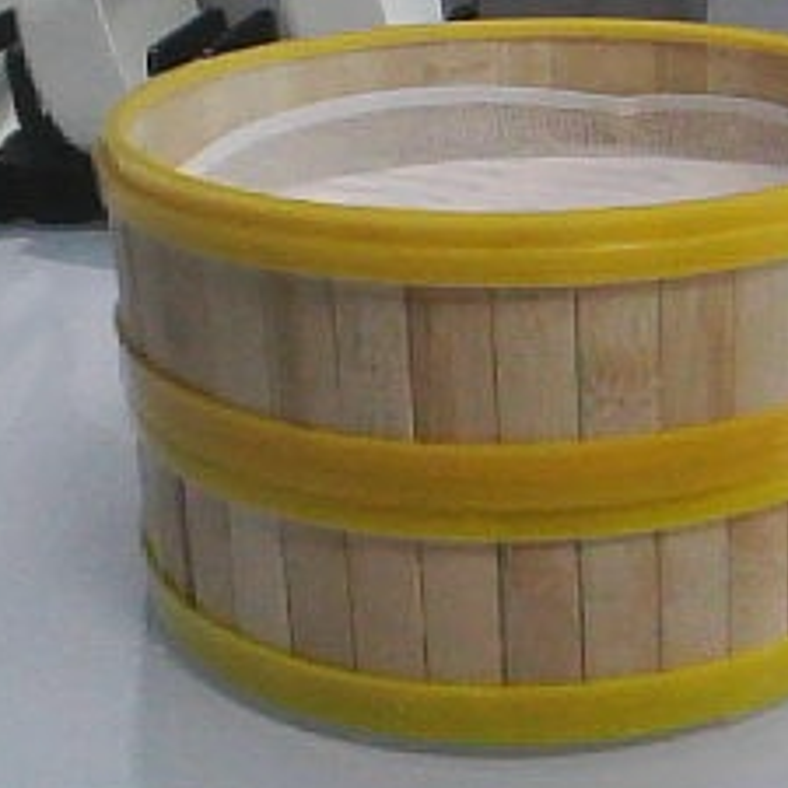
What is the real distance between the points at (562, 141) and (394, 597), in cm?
21.5
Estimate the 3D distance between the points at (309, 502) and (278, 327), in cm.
4.1
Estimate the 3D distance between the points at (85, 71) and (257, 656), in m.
0.41
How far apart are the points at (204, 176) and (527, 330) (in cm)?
17.5
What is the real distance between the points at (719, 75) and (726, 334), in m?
0.19
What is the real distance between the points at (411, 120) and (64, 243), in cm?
28.0
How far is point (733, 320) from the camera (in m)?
0.38
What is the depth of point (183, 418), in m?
0.40
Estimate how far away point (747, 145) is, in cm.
53.4
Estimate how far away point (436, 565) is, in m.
0.39
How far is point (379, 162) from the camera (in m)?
0.54
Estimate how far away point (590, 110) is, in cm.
55.6
